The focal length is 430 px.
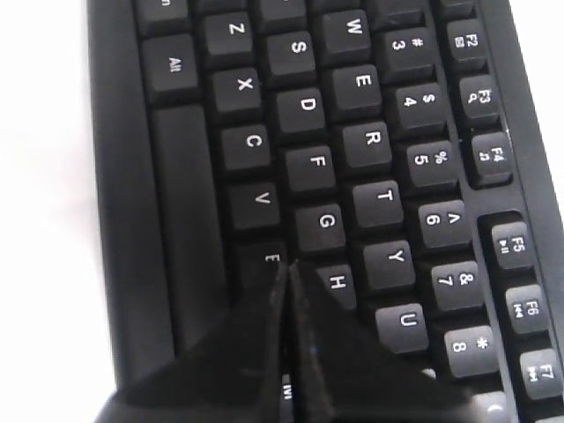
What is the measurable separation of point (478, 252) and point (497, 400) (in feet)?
0.14

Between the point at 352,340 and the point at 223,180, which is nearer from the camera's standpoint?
the point at 352,340

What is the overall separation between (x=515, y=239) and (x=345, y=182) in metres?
0.05

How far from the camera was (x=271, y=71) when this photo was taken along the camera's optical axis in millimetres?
139

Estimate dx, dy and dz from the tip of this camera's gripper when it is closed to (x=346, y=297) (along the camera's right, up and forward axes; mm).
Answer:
(18, 3, 11)

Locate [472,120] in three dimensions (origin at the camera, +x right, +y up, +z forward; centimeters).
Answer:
(6.0, 2.3, 13.8)

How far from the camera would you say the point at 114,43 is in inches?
5.67

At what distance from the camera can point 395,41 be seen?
14.1 centimetres

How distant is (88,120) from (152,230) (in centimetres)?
5.0

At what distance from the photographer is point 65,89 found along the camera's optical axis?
155mm

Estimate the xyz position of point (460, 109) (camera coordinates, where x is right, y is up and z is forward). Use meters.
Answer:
(0.057, 0.027, 0.139)

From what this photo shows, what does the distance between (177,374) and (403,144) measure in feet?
0.34

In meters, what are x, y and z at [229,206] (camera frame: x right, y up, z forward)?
(-0.016, -0.004, 0.134)

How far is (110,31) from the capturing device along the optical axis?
0.474 ft

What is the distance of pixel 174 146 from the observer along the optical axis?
137 millimetres

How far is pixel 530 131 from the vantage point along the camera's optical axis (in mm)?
141

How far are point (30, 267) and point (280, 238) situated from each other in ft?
0.28

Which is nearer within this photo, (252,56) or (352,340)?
(352,340)

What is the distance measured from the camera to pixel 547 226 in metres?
0.14

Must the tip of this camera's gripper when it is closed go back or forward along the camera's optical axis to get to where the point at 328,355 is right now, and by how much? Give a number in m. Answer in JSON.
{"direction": "back", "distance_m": 0.051}

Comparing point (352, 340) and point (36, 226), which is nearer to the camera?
point (352, 340)

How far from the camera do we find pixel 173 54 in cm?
14.0

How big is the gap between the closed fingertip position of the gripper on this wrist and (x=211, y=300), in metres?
0.03

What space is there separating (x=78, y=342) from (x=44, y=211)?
45mm

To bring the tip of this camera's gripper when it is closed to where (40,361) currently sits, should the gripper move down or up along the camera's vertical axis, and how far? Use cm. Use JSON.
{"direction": "down", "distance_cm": 2.1}
